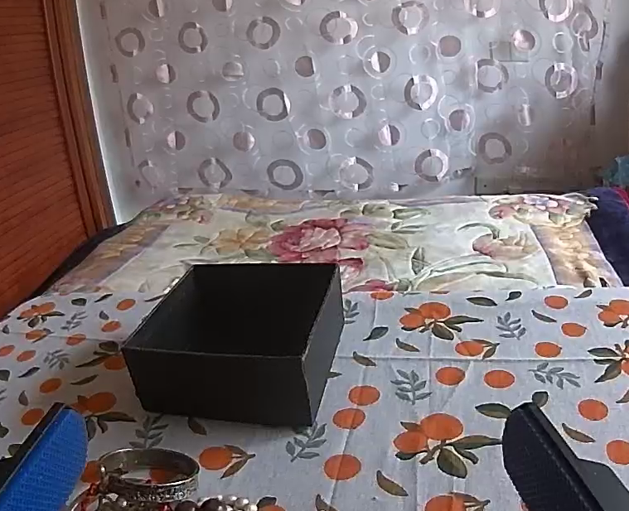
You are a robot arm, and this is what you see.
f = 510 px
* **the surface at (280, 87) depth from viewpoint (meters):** 2.1
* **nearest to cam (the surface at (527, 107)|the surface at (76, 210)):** surface at (76, 210)
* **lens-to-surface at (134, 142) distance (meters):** 2.3
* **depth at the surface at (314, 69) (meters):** 2.1
